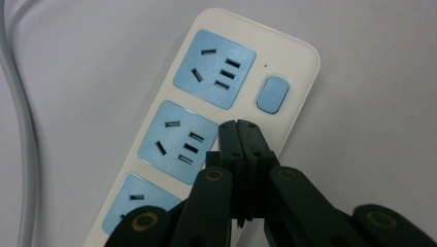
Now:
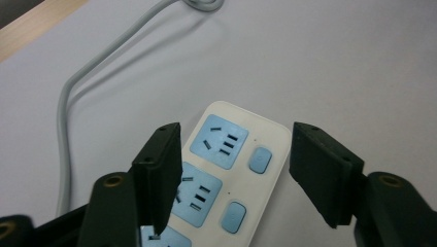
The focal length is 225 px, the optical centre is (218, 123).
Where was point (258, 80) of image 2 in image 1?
out of view
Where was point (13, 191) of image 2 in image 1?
out of view
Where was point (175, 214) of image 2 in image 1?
[160, 169]
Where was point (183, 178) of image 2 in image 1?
[167, 123]
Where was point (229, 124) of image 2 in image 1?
[227, 43]
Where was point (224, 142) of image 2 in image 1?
[221, 71]
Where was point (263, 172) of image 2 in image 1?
[276, 111]
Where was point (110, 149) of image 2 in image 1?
[76, 86]
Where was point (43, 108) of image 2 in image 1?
out of view
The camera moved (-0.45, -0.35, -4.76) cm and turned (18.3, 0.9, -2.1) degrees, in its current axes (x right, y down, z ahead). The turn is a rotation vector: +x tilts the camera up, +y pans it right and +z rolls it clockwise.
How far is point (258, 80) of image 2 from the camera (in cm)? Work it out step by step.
Same point in image 1: out of view, so can't triangulate
Estimated depth: about 21.9 cm
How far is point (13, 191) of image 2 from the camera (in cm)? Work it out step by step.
Same point in image 1: out of view, so can't triangulate
Estimated depth: about 19.7 cm
